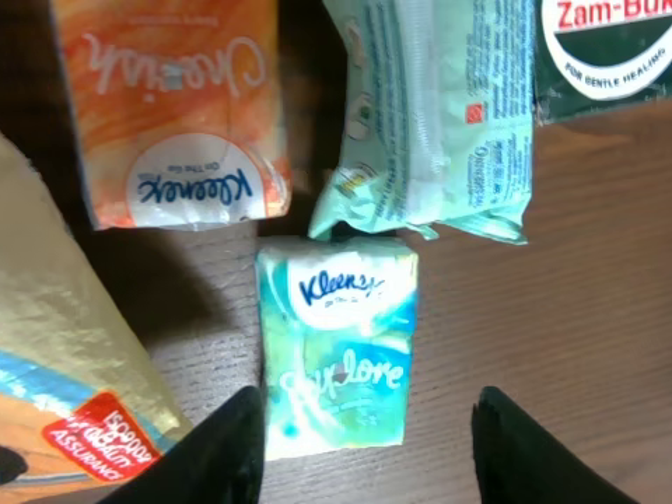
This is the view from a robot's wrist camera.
For my depth test, please say which of the spot at column 23, row 98 and the spot at column 139, row 37 is the farther object. -> The spot at column 23, row 98
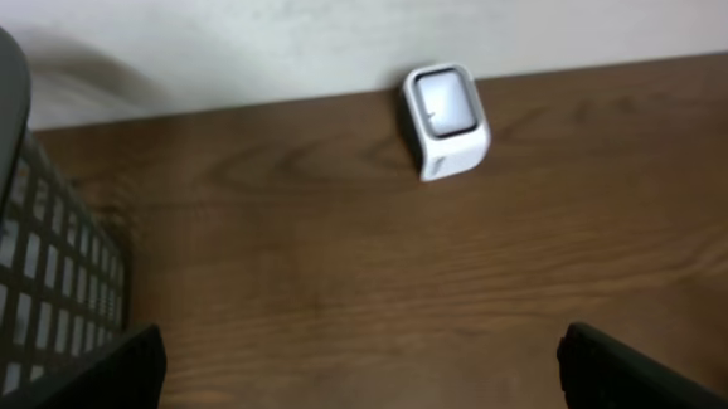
For my depth test, please say which of the spot at column 514, row 322 and the spot at column 113, row 349 is the farther object. -> The spot at column 514, row 322
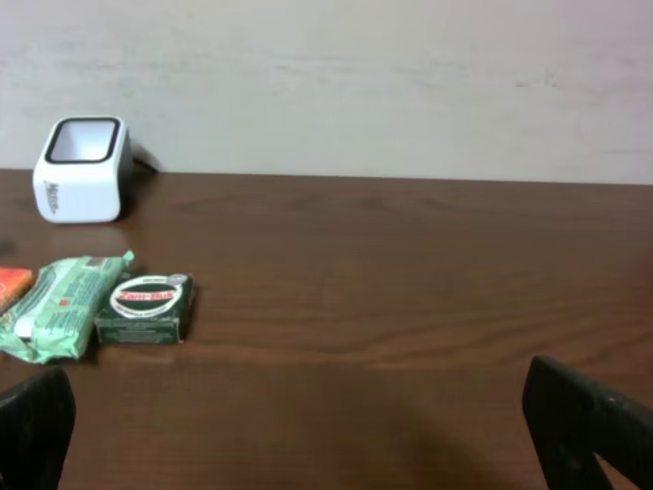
For my depth test, please say which of the spot at column 75, row 328 and the spot at column 237, row 117 is the farther object. -> The spot at column 237, row 117
